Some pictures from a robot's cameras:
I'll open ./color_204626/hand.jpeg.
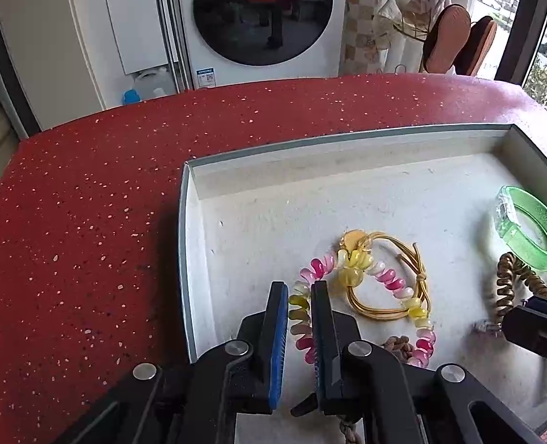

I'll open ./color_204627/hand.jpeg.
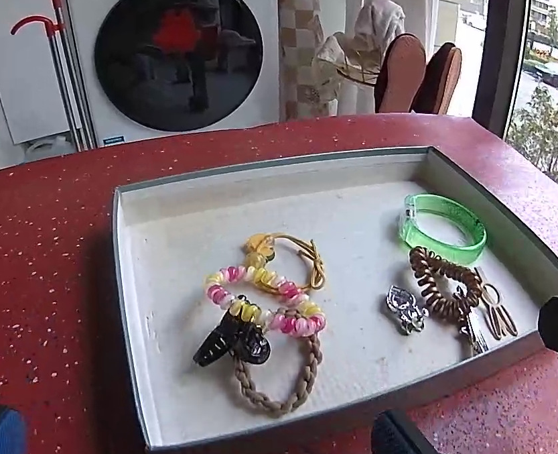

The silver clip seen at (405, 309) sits 0.241 meters from the camera.
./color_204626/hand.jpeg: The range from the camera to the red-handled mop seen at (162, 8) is 0.637 meters.
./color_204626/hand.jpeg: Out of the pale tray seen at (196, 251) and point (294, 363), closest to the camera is point (294, 363).
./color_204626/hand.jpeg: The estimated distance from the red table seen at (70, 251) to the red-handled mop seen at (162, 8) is 0.776 meters.
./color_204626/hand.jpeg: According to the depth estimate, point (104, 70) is 0.753 meters from the camera.
